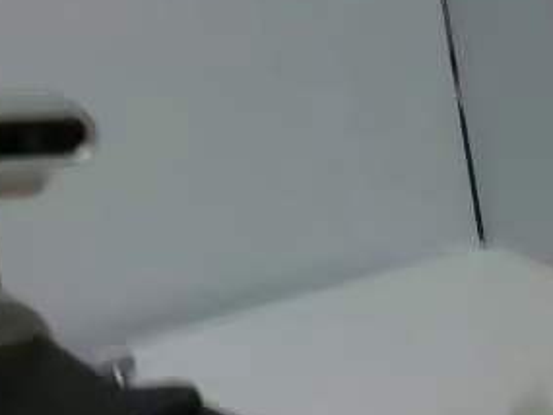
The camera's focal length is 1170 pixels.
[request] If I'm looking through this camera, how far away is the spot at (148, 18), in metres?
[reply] Close to 0.90 m.
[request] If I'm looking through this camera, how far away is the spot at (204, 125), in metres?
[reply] Close to 0.93 m.
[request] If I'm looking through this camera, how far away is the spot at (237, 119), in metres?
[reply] Close to 0.94 m.
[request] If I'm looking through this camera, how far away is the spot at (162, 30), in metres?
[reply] Close to 0.91 m.
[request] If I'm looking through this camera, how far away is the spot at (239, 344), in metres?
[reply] Close to 0.90 m.
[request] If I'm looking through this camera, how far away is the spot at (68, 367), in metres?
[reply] Close to 0.46 m.
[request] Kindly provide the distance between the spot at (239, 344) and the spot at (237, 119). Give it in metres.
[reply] They're about 0.18 m apart.
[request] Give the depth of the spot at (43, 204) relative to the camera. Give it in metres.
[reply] Maybe 0.91 m.
